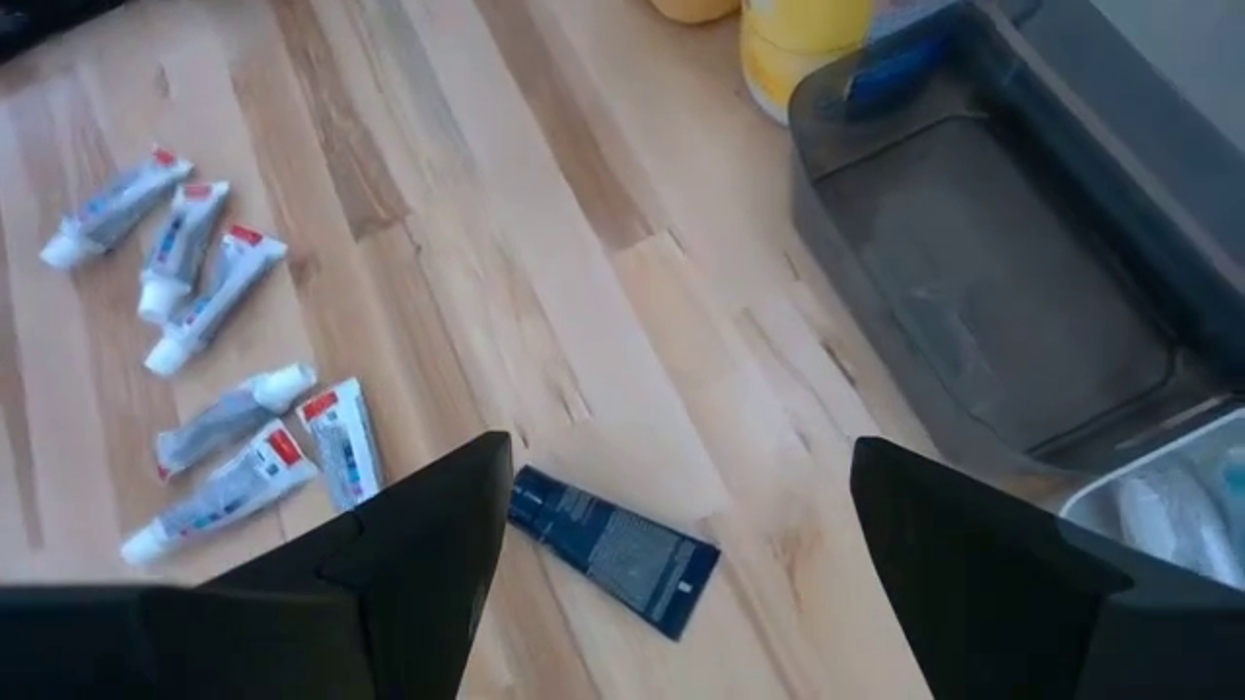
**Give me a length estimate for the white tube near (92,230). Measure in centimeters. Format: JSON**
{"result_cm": 10.1}

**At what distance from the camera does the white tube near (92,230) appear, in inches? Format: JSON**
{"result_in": 15.5}

